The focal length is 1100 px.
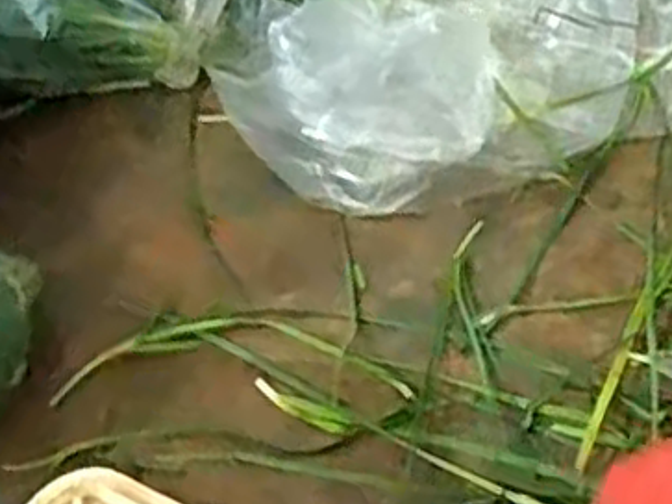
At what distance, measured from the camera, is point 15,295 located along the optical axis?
85.1 centimetres

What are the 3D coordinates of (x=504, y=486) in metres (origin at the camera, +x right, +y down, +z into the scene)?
(0.120, 0.167, 0.772)

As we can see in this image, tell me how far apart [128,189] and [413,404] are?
1.122 ft

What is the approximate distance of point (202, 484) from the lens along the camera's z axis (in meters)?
0.816

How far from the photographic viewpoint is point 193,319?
35.87 inches

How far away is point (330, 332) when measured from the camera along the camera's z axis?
886 millimetres

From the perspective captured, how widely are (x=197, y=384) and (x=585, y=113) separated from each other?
1.420 ft

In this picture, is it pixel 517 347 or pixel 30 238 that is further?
pixel 30 238

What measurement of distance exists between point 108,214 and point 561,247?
1.291 ft

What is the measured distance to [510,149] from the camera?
97.1 cm

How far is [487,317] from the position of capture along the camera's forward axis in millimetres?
881

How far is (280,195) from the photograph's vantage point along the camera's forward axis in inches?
39.67

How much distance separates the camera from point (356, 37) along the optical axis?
961 mm

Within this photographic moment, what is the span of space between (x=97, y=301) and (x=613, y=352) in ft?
1.391

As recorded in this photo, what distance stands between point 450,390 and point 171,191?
33.3 cm

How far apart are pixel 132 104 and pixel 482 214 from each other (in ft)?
1.126

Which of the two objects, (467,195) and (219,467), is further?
(467,195)

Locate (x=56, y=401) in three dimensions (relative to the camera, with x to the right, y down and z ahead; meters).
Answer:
(-0.206, 0.112, 0.854)

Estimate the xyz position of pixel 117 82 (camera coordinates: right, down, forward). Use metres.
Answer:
(-0.197, -0.155, 1.053)

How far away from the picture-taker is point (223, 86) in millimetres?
1078
